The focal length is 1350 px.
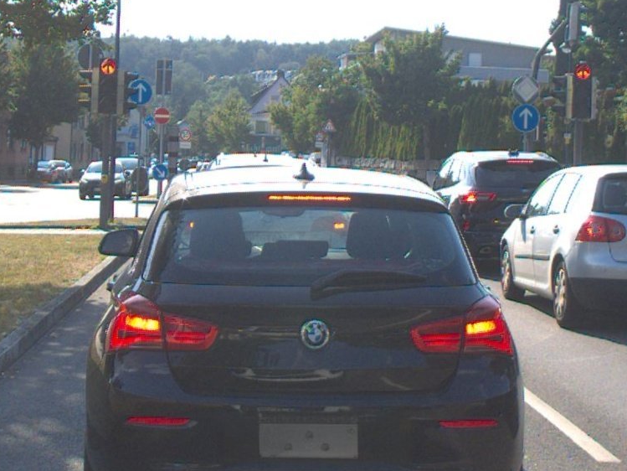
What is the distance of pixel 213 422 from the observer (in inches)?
189

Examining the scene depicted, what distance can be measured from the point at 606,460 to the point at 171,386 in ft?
9.67

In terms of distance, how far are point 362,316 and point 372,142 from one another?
7084cm

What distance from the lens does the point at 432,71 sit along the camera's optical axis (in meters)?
60.7

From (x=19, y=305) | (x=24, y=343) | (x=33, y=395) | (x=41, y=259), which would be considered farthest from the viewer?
(x=41, y=259)

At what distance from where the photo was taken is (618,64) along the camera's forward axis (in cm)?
5301

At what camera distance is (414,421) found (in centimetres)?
488

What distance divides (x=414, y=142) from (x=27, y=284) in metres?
52.6

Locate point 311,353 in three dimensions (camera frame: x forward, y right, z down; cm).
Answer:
(488, -1, 40)

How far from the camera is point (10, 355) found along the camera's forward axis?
9.52 m

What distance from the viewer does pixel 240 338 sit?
4.86 metres

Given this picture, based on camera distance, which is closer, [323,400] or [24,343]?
[323,400]

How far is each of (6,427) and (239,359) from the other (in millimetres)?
3028

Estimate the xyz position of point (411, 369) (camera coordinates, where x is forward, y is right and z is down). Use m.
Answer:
(4.93, 0.35, 0.46)

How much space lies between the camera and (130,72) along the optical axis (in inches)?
1127

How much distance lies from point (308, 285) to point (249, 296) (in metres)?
0.22

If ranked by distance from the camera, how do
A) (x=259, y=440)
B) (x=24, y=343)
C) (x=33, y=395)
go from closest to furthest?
(x=259, y=440) → (x=33, y=395) → (x=24, y=343)

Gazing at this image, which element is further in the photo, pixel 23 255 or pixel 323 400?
pixel 23 255

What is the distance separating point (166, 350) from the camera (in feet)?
16.2

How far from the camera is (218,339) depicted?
4.92 metres

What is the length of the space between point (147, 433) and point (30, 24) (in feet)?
41.3

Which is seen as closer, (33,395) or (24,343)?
(33,395)

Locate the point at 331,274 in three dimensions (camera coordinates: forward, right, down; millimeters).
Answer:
(4914, 62, 134)
